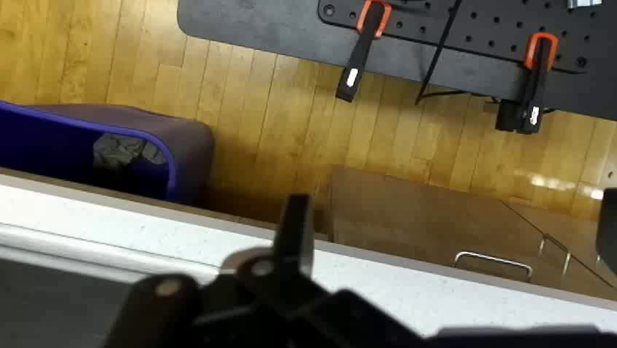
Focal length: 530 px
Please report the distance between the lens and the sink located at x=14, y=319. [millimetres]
About 753 mm.

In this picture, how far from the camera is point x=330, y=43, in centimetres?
About 56.7 cm.

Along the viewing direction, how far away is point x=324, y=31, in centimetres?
About 56.5 cm.

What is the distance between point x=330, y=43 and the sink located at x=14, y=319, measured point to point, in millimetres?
About 559 mm.

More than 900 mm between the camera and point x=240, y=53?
Yes.

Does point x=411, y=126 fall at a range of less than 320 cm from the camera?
Yes.

